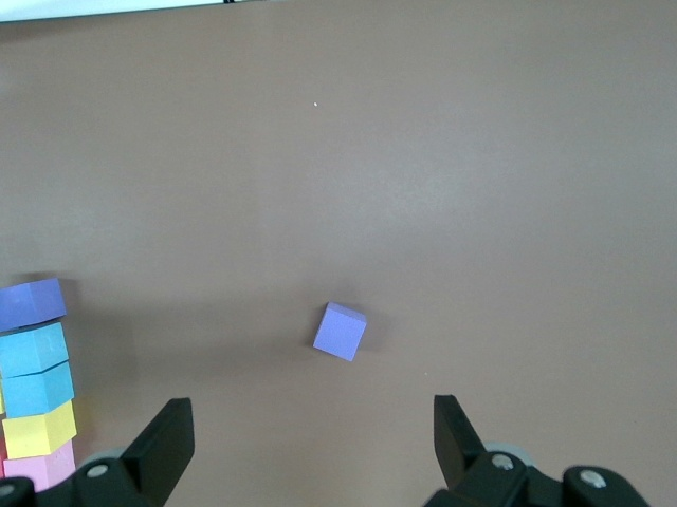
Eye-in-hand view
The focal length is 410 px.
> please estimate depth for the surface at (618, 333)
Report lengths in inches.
25.0 inches.
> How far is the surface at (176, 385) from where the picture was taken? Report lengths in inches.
25.6 inches.
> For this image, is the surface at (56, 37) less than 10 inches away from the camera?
Nope.
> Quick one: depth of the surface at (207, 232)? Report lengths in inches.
25.0 inches.
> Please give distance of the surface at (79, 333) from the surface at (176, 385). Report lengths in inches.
6.9 inches.
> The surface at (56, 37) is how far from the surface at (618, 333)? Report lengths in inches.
38.7 inches.
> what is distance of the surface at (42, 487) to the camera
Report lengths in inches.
23.6 inches.
